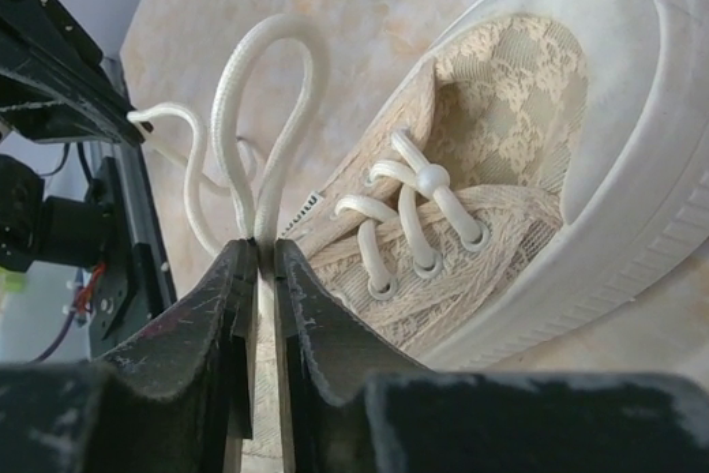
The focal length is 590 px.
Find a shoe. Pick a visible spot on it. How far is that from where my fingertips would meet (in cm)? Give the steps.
Where the fingertips would meet: pixel (262, 251), depth ≈ 14.9 cm
Shoe: pixel (577, 128), depth ≈ 14.4 cm
Ahead = object depth - fingertip depth = 14.4 - 14.9 = -0.5 cm
Right of the fingertips ≈ 7.7 cm
Down from the fingertips ≈ -3.1 cm
Total distance = √(ahead² + right² + down²) = √((-0.5)² + 7.7² + (-3.1)²) = 8.3 cm
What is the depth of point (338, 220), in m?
0.191
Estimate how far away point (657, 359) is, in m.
0.161
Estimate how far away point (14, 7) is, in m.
0.247
